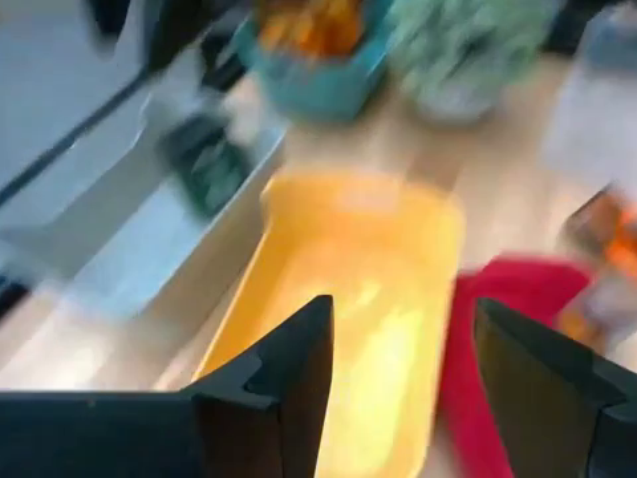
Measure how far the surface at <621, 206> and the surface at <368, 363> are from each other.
Roughly 25.3cm in a straight line.
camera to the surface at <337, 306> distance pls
Depth: 34.1cm.
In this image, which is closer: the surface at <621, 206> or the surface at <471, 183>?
The surface at <621, 206>, it seems.
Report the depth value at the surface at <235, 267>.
Approximately 35.0cm.
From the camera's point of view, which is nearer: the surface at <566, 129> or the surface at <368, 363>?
The surface at <368, 363> is in front.
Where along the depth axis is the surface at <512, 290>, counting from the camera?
That's 30.3cm.
